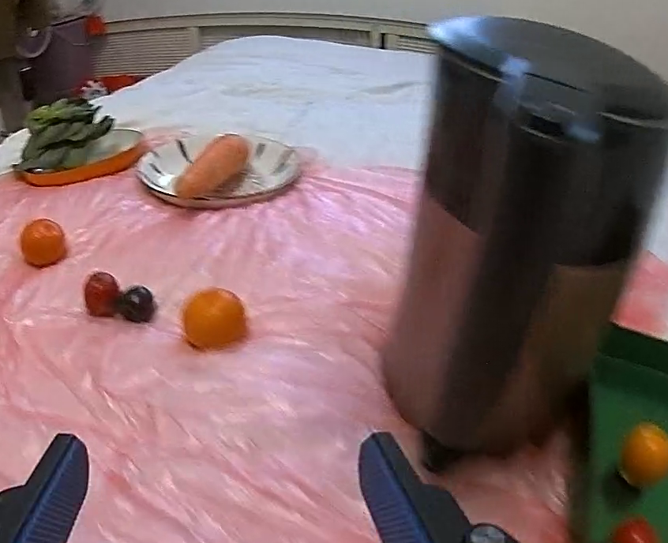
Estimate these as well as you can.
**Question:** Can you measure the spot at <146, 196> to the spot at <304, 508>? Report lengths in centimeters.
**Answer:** 39.2 cm or so.

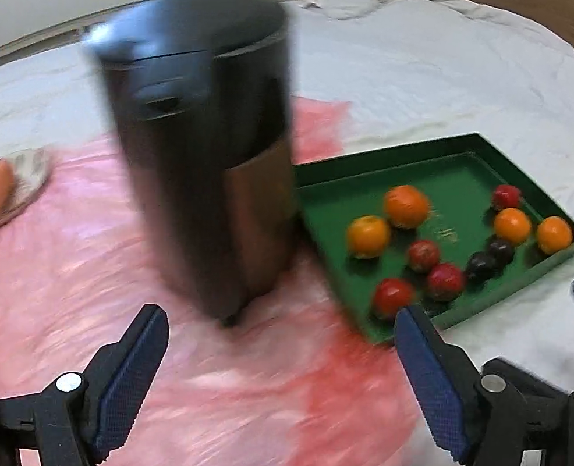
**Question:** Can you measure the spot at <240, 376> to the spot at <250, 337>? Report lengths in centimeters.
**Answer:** 3.5 cm or so.

